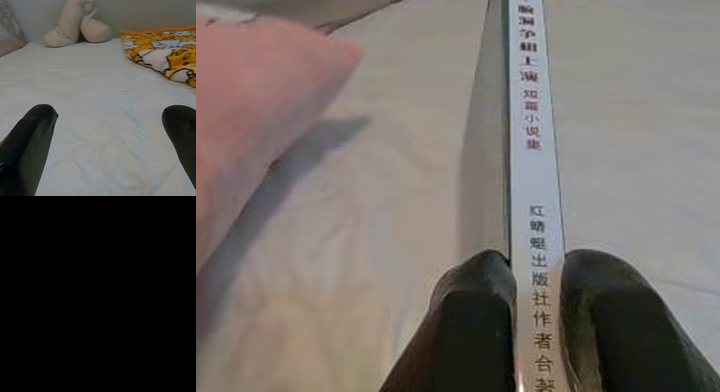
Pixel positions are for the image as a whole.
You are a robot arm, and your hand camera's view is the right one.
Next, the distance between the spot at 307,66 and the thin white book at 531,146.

38.6cm

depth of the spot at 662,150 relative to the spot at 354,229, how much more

11.2cm

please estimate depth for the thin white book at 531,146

11.6cm

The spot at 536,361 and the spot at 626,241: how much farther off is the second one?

34.6cm

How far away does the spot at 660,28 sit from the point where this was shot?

87.6cm

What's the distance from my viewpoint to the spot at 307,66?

46.8cm

